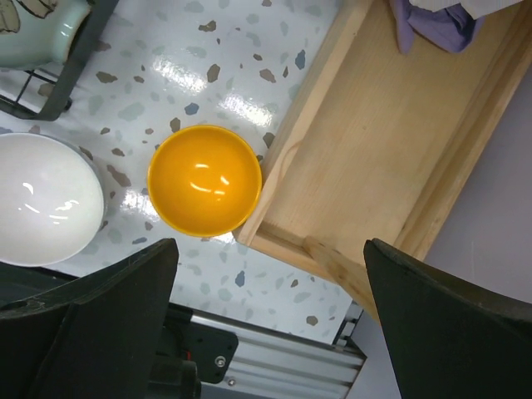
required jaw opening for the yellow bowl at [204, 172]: 110 millimetres.
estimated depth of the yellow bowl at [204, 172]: 352 millimetres.
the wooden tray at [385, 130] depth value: 419 millimetres.
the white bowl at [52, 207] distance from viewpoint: 342 millimetres.
